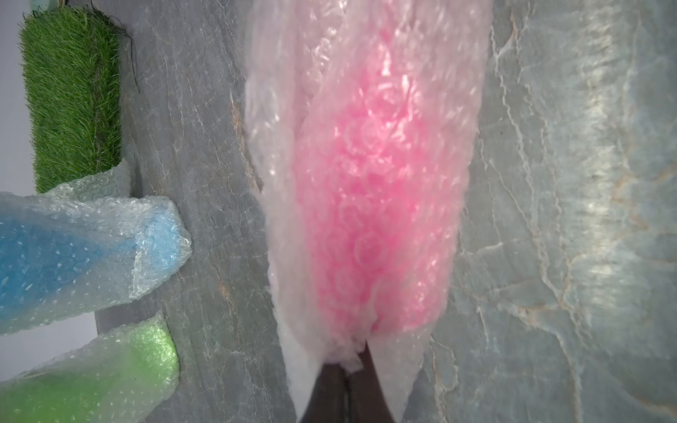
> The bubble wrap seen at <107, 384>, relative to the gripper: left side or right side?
Going by the photo, left.
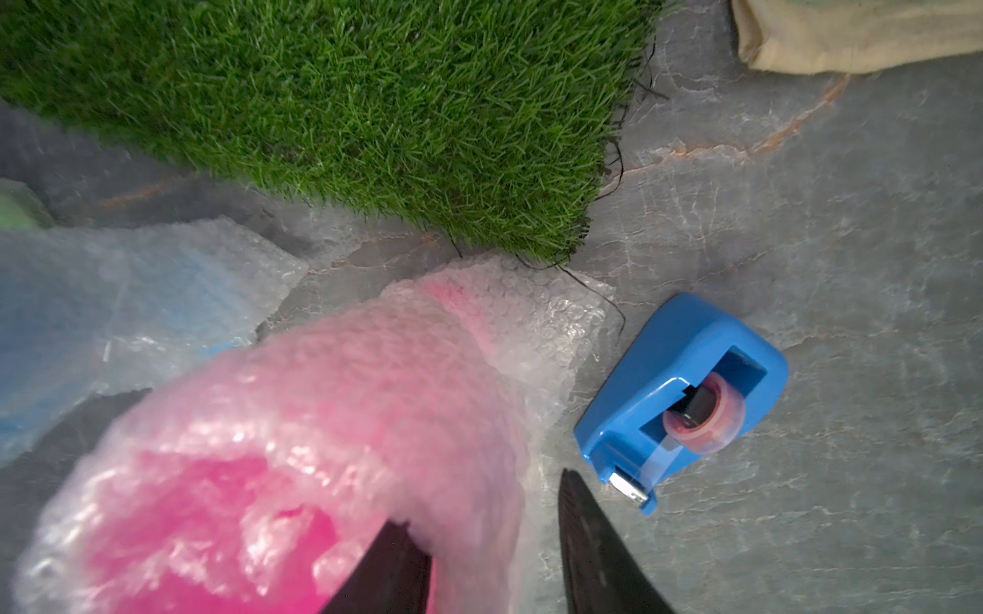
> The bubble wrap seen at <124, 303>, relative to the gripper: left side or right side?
Going by the photo, left.
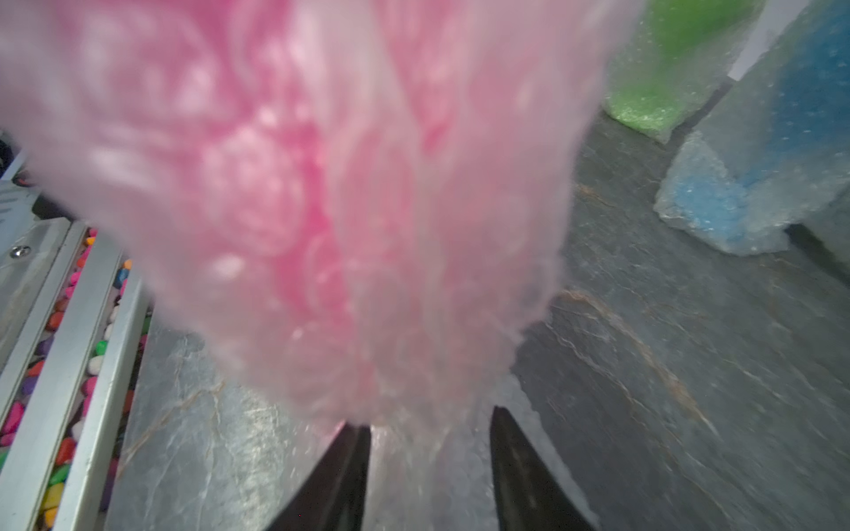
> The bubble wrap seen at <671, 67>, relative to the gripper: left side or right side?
Going by the photo, right.
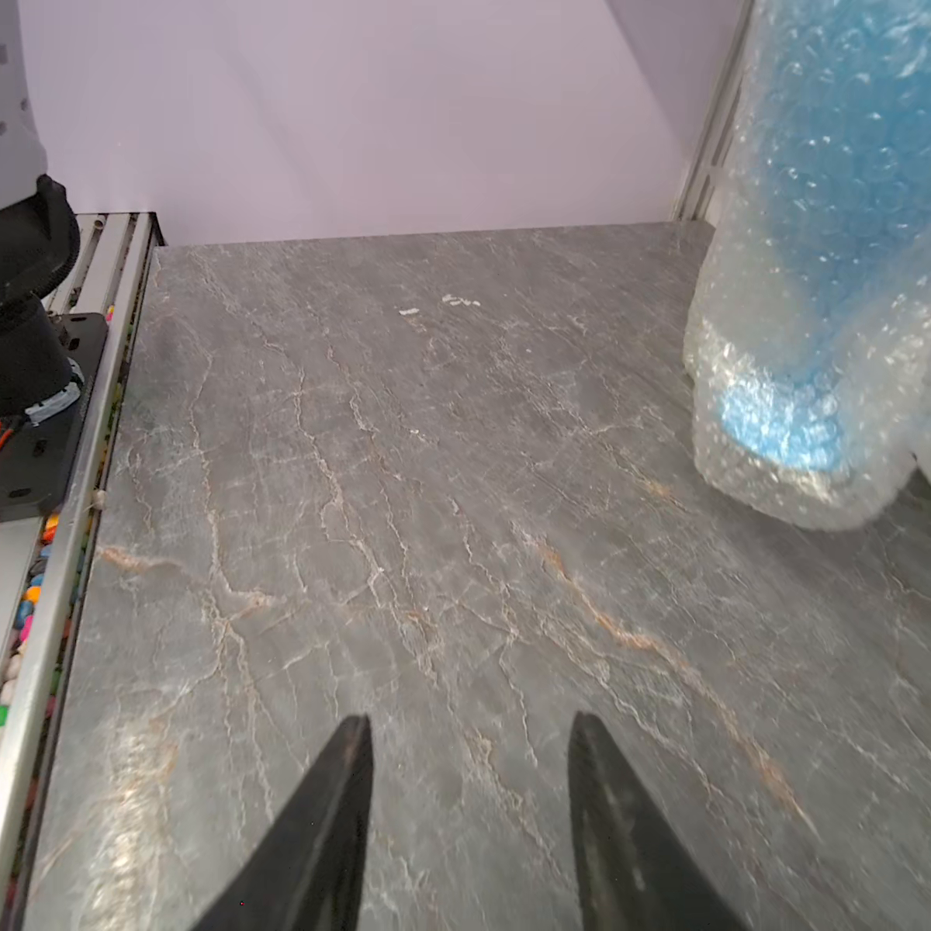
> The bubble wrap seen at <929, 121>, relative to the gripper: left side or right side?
Going by the photo, right.
